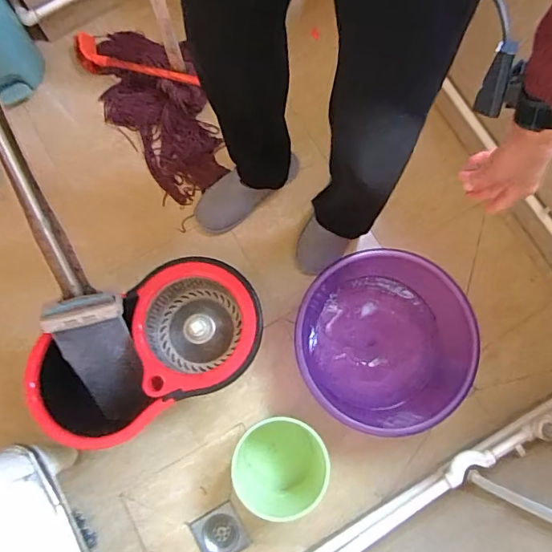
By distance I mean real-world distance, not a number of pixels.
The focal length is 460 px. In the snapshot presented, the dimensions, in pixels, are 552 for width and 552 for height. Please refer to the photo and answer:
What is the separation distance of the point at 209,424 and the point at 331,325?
0.346 meters

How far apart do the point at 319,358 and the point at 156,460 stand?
1.365 ft

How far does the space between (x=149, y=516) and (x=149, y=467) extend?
0.094 meters

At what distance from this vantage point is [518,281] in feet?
3.692

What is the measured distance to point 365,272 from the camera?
1.117 m

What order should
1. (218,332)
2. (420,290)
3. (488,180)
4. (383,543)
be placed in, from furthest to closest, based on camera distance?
(420,290)
(218,332)
(383,543)
(488,180)

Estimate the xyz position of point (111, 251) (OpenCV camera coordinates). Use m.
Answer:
(-0.390, -0.058, 1.088)

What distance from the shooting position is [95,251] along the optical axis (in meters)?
1.083

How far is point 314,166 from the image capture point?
108.6 cm

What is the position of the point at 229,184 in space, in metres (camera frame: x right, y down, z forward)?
(-0.112, -0.221, 1.113)

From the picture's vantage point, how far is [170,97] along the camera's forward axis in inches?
43.30

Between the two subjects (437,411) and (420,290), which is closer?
(437,411)

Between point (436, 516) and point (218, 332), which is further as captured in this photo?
point (218, 332)

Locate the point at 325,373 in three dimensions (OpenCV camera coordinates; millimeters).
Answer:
(106, 209, 987)

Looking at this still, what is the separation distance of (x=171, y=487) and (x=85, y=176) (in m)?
0.750

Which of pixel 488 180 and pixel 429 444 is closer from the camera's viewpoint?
pixel 488 180

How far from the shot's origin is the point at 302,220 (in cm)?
109.5

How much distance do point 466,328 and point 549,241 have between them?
327mm

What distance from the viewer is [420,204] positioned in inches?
46.85

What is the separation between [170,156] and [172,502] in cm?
78.4

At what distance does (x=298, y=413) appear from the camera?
40.03 inches

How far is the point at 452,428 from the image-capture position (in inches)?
41.08

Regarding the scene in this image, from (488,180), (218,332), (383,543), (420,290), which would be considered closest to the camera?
(488,180)
